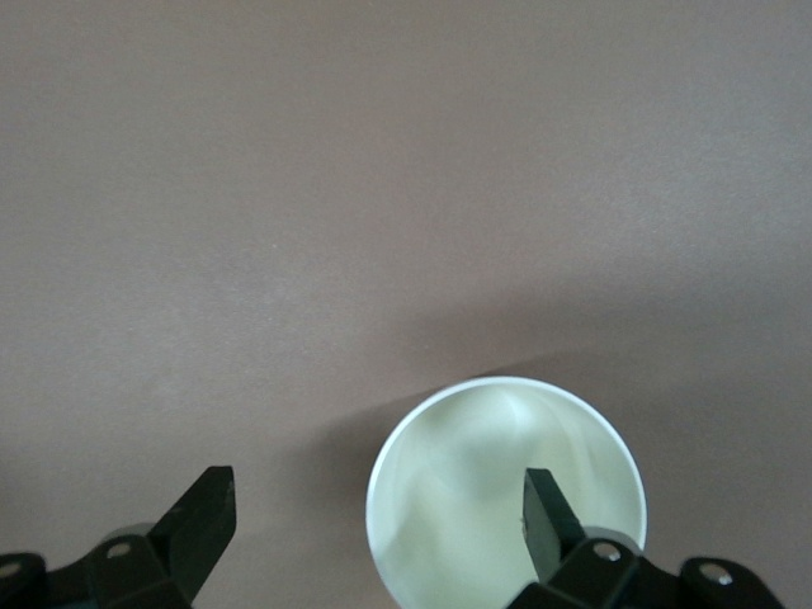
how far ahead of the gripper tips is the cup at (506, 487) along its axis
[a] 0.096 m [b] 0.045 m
b
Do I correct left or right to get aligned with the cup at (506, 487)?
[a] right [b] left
a
